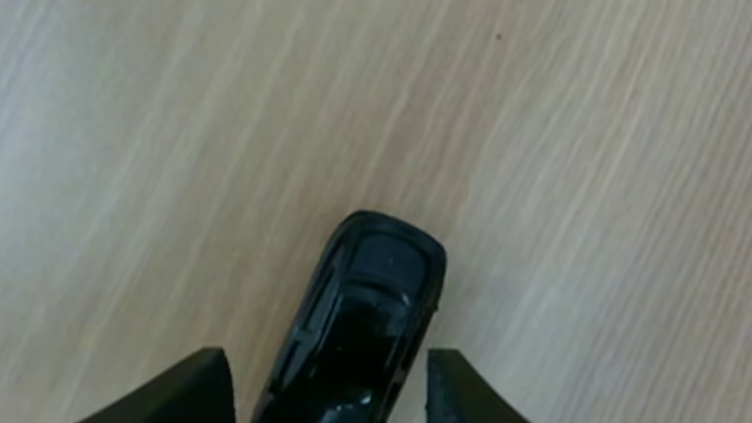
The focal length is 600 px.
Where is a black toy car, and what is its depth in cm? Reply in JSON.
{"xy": [349, 349], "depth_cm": 12.6}
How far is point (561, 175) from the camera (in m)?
0.154
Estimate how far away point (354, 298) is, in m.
0.127
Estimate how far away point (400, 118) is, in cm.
14.8
